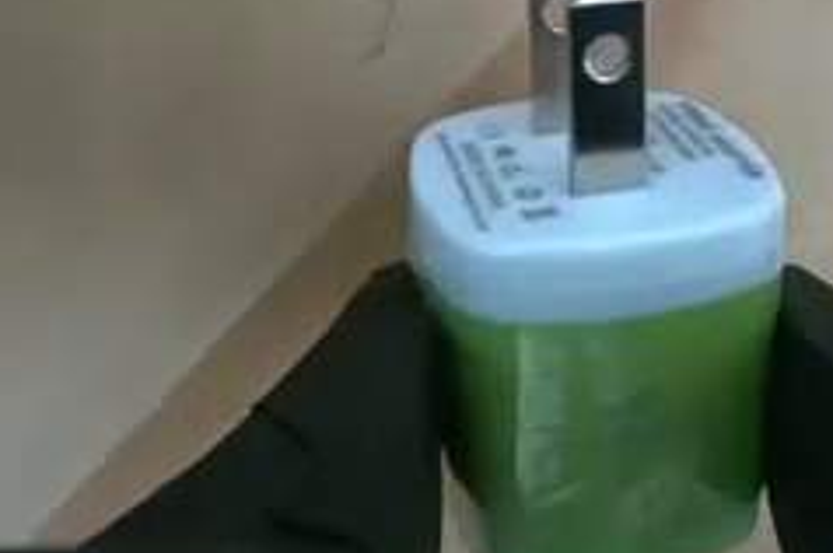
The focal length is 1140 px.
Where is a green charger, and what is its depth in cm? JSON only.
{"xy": [593, 190], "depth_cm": 8.8}
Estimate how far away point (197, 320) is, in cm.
10.7
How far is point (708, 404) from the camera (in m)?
0.089
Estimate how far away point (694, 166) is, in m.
0.091
